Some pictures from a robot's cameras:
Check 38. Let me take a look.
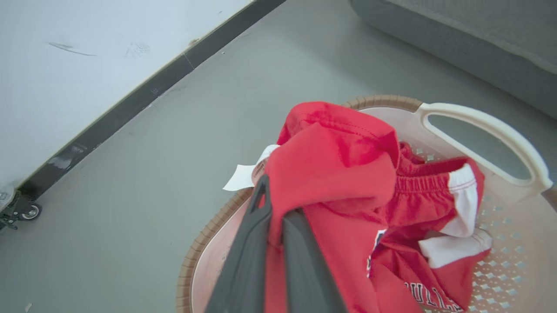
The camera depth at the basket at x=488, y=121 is 16 cm.
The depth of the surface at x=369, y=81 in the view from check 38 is 41 cm.
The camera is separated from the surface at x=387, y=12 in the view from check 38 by 35 cm.
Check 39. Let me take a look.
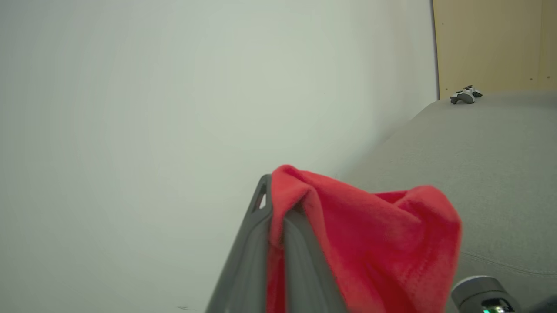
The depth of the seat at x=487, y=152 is 57 cm.
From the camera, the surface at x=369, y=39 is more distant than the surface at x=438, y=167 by 50 cm.
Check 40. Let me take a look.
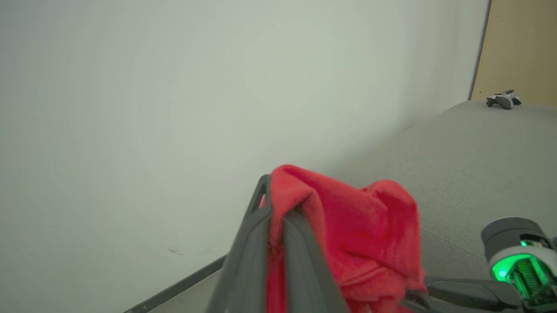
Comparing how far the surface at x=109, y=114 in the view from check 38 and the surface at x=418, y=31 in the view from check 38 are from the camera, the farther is the surface at x=109, y=114 in the view from check 38.
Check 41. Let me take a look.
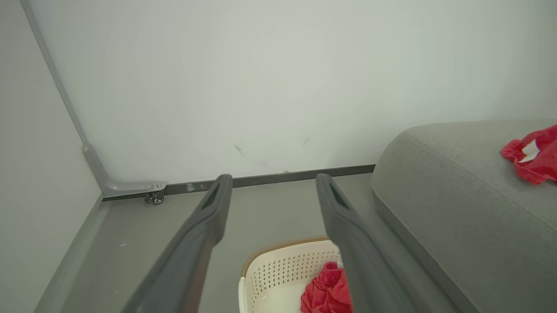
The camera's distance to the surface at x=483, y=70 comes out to 83 cm.
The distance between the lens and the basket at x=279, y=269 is 52 cm.
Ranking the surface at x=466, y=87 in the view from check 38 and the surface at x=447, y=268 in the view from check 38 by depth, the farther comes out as the surface at x=466, y=87 in the view from check 38.
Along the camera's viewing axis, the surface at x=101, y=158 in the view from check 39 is 52 cm out.
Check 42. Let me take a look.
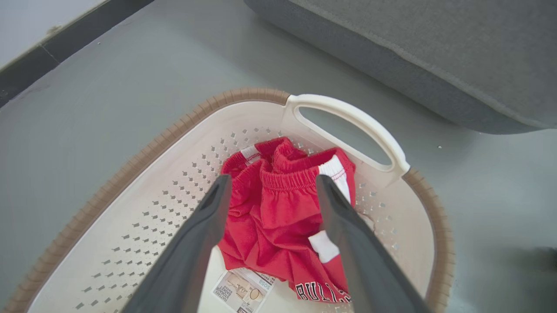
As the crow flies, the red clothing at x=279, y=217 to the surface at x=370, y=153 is 23 cm.
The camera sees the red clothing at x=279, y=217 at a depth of 20 cm.
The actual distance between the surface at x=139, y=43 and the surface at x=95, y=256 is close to 43 cm.
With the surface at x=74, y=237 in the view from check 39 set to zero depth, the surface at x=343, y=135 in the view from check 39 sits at 53 cm.
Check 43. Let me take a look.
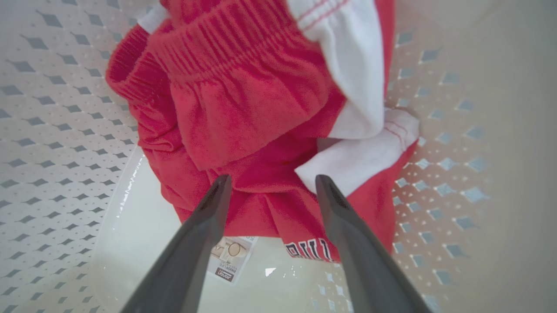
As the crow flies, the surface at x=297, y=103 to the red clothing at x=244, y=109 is 2 cm.
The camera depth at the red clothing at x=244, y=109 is 8 cm.
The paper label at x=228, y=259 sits 18 cm from the camera.
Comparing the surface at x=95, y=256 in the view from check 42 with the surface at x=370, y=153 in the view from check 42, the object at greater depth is the surface at x=370, y=153 in the view from check 42.
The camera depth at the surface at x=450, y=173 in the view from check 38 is 18 cm.
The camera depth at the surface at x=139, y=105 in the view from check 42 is 36 cm.
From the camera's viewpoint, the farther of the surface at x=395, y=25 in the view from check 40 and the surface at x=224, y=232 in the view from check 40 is the surface at x=395, y=25 in the view from check 40.
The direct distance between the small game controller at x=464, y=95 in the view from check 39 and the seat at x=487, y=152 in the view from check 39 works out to 57 cm.
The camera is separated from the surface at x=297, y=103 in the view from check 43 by 8 cm.
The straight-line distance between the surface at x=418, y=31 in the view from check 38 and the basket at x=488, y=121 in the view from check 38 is 26 cm.
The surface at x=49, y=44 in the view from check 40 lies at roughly 40 cm from the camera.
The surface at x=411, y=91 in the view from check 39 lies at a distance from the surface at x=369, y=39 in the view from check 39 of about 57 cm.
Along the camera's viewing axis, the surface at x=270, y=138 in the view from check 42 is 24 cm out.
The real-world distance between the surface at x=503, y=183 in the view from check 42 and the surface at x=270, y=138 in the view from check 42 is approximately 44 cm.
